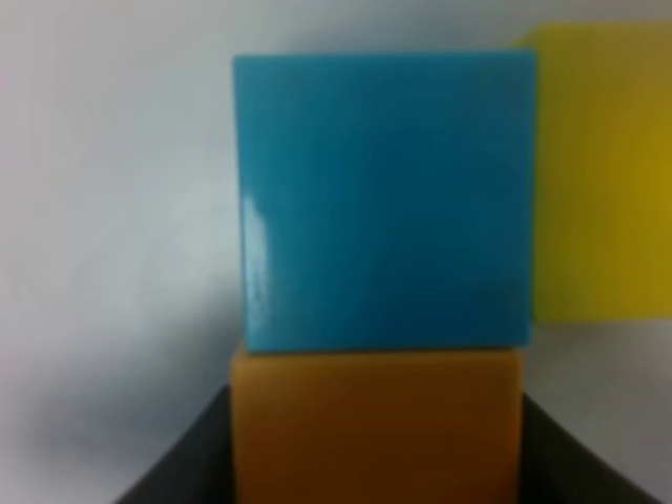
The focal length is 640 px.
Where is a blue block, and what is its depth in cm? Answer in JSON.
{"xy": [383, 200], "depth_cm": 9.1}
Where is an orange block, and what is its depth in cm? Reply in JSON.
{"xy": [376, 441], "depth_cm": 9.7}
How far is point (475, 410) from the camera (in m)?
0.097
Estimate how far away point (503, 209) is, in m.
0.092
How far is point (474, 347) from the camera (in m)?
0.096
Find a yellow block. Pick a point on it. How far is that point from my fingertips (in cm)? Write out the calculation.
Where the fingertips would meet: pixel (351, 412), depth ≈ 12.0 cm
Yellow block: pixel (604, 169), depth ≈ 10.1 cm
Ahead = object depth − fingertip depth = 10.1 − 12.0 = -1.9 cm
Right of the fingertips ≈ 3.9 cm
Down from the fingertips ≈ -4.3 cm
Total distance = √(ahead² + right² + down²) = √((-1.9)² + 3.9² + (-4.3)²) = 6.1 cm
